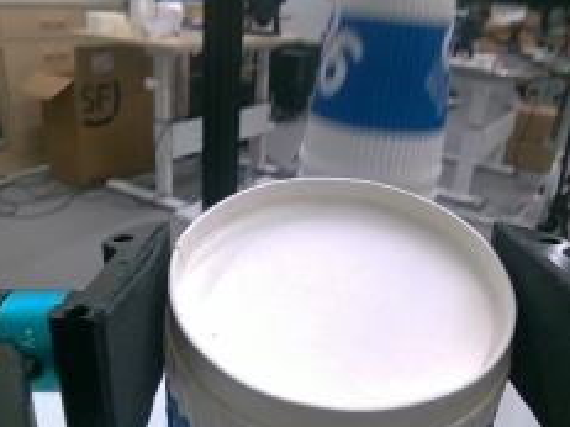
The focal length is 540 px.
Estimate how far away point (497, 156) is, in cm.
344.5
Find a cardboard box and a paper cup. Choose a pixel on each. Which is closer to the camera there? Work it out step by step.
Cardboard box: at (97, 99), depth ≈ 249.4 cm
Paper cup: at (341, 294), depth ≈ 9.3 cm
Compare the depths: 9.3 < 249.4
Answer: paper cup
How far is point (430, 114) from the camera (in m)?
0.254
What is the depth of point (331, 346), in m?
0.083
